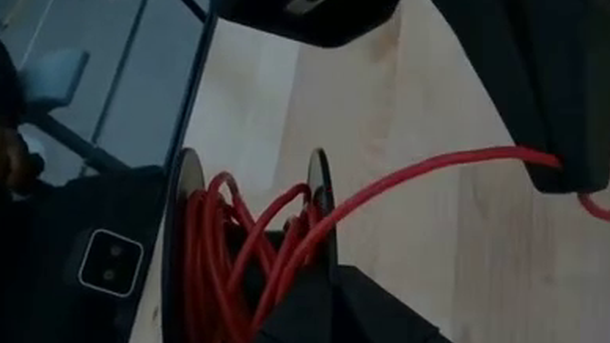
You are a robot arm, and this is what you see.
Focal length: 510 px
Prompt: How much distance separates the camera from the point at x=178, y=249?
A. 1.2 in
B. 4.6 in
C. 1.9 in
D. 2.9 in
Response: B. 4.6 in

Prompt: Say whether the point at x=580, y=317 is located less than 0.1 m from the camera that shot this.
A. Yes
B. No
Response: B. No

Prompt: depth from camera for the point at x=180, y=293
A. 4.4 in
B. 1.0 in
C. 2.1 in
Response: A. 4.4 in

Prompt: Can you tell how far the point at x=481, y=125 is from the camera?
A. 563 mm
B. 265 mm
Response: B. 265 mm

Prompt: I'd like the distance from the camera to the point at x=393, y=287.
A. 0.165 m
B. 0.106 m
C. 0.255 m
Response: C. 0.255 m

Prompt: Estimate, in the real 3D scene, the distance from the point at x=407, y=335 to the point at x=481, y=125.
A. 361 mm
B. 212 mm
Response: B. 212 mm

